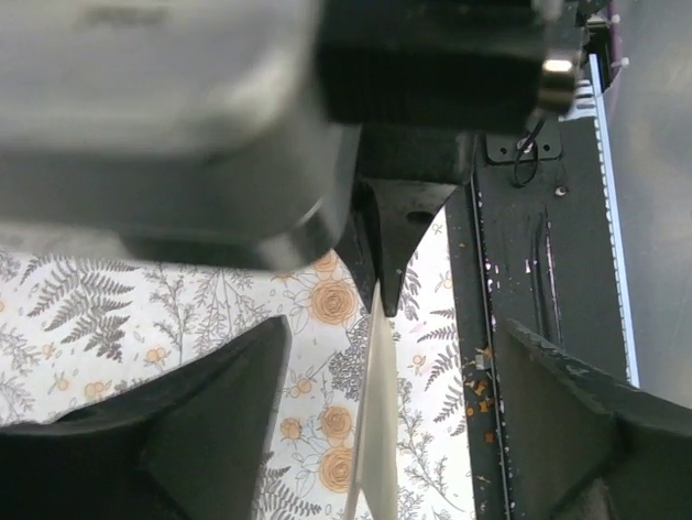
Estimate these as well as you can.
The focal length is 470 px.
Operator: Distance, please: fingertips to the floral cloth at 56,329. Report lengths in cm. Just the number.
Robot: 39.2
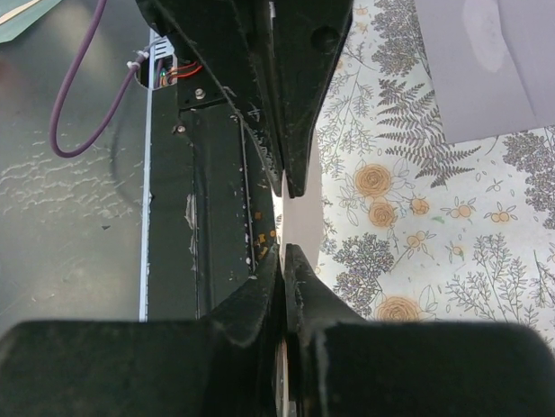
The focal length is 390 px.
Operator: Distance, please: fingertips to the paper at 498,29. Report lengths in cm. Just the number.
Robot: 42.4
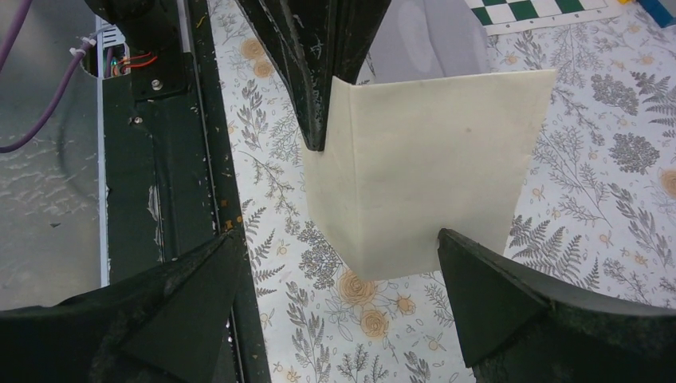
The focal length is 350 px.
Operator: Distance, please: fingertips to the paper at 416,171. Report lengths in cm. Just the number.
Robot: 4.5
